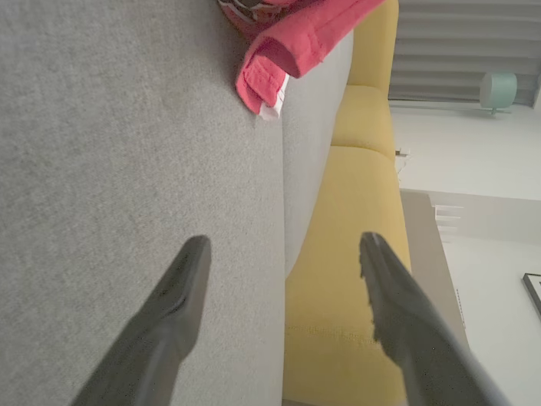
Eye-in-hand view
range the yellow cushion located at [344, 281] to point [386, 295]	35.8 inches
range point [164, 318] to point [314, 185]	35.1 inches
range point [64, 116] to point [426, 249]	65.8 inches
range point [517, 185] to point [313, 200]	65.1 inches
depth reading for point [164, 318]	3.1 inches
